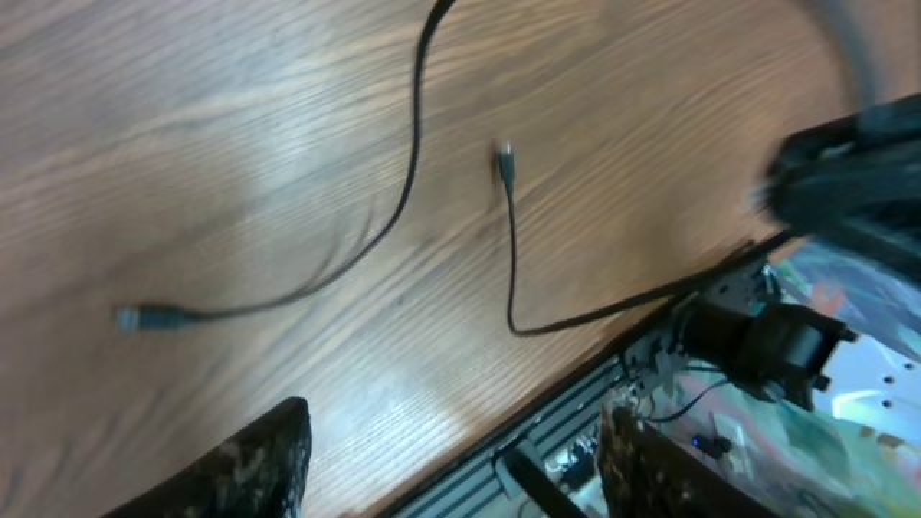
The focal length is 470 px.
The left/right gap between the gripper fingers and the metal rail at [577, 417] measures 12.0 cm right.
The approach depth from the fingertips to the metal rail at [577, 417] is about 29.3 cm.
